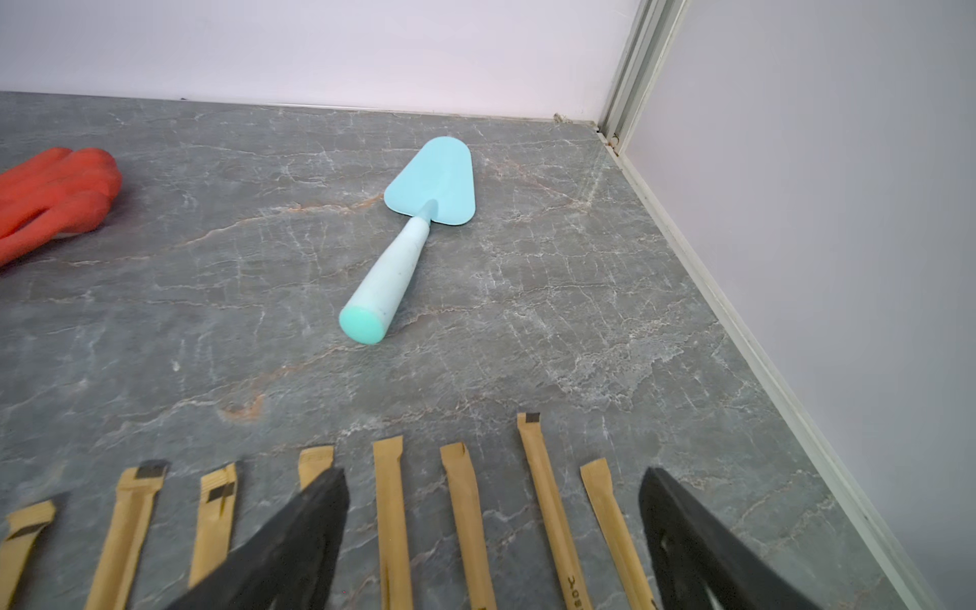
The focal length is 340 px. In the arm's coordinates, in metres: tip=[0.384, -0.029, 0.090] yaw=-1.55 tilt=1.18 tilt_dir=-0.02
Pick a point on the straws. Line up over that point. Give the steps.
Straws: pixel (392, 495)
Spot straight below the gripper: (473, 538)
Gap right in the picture ≈ -0.038 m
Gap up in the picture ≈ 0.014 m
Picture right, in the arm's axes = (cos(yaw), sin(yaw)) = (cos(-1.55), sin(-1.55)) = (0.021, -1.000)
Picture up, in the arm's axes = (-sin(yaw), cos(yaw)) = (1.000, 0.021)
Move = gap right × picture right + gap up × picture up = -0.038 × (0.021, -1.000) + 0.014 × (1.000, 0.021) = (0.013, 0.038) m
Goal = tip + move = (0.384, -0.029) + (0.013, 0.038) = (0.397, 0.009) m
Distance to move = √(0.013² + 0.038²) = 0.040 m
Lined up already (within 0.02 m)? 0.040 ≥ 0.02, so no
